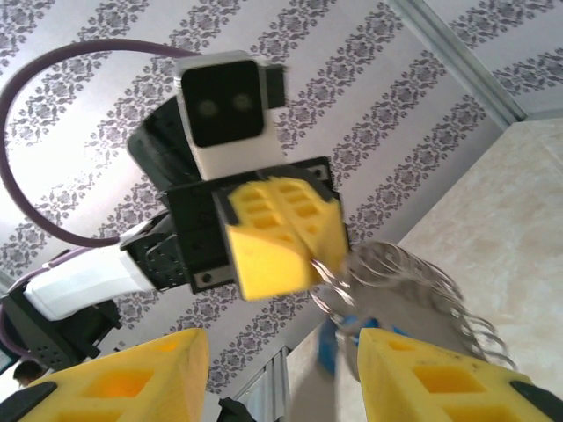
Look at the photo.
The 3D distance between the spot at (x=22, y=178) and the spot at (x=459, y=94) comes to 96.7cm.
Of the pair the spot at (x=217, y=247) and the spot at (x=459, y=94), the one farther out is the spot at (x=459, y=94).
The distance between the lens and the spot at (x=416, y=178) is 78.1cm.
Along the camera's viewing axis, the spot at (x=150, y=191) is 75.8cm out.
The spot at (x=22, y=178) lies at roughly 74.1cm from the camera.
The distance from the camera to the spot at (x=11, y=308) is 38.8cm.
